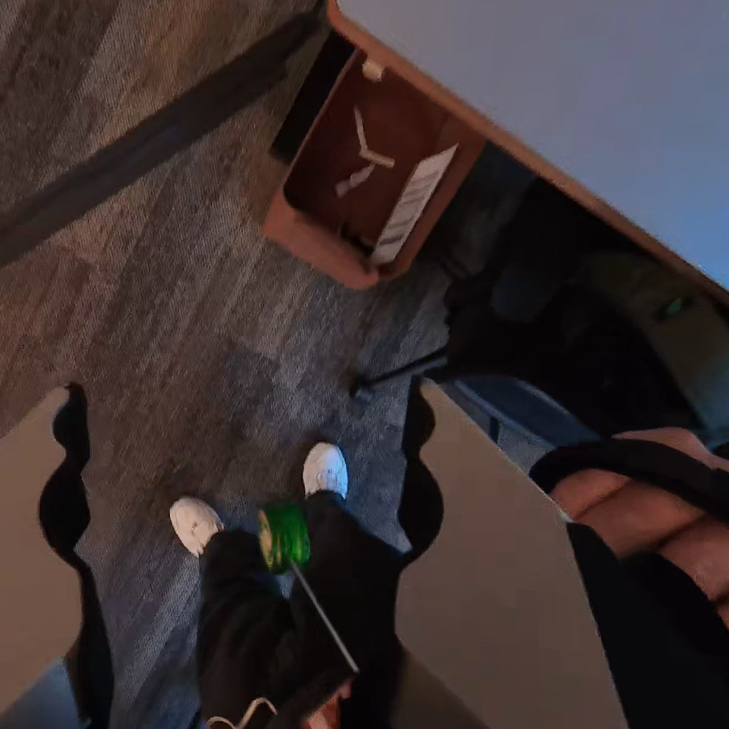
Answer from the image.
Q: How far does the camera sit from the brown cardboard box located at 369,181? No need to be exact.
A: Estimated at 5 ft.
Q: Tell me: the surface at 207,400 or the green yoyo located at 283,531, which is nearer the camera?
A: It looks like the green yoyo located at 283,531 is nearer.
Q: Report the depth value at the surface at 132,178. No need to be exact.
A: Roughly 4 ft.
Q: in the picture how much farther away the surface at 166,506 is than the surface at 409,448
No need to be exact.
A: That's about 4 ft.
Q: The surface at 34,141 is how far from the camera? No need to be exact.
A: It's roughly 4 ft from the lens.
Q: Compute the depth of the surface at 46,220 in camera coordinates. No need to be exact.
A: Looks like 4 ft.
